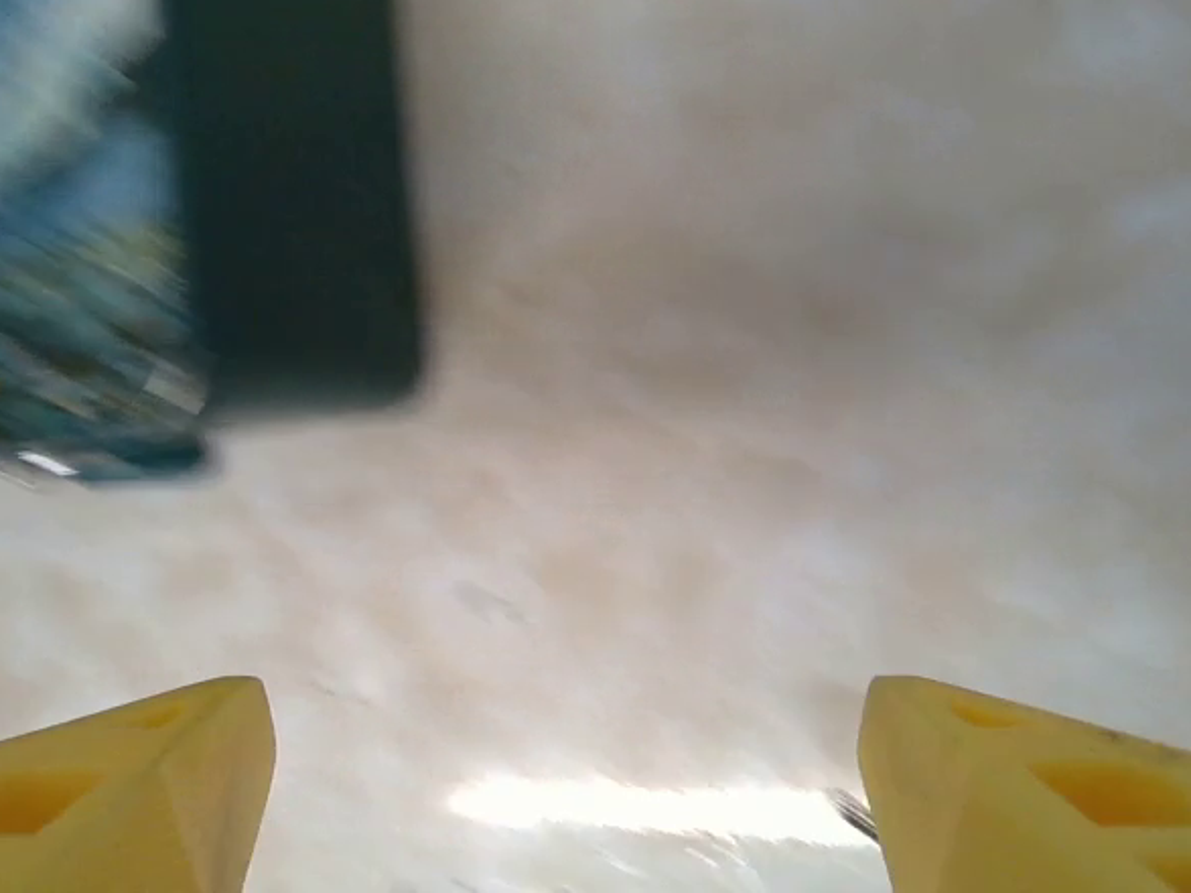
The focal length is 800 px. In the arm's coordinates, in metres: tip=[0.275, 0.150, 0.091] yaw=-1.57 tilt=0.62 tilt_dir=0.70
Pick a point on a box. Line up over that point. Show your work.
Box: pixel (289, 163)
Where the gripper would land: (725, 586)
Offset right in the picture ~ -0.068 m
Offset up in the picture ~ 0.082 m
Picture right, in the arm's axes = (cos(yaw), sin(yaw)) = (cos(-1.57), sin(-1.57)) = (0.001, -1.000)
Picture up, in the arm's axes = (-sin(yaw), cos(yaw)) = (1.000, 0.001)
Move = offset right * picture right + offset up * picture up = -0.068 * (0.001, -1.000) + 0.082 * (1.000, 0.001) = (0.082, 0.068) m
Target = tip + move = (0.275, 0.150) + (0.082, 0.068) = (0.357, 0.218) m
Length of the move = sqrt(0.082**2 + 0.068**2) = 0.107 m
Lined up already (within 0.02 m)? 0.107 >= 0.02, so no
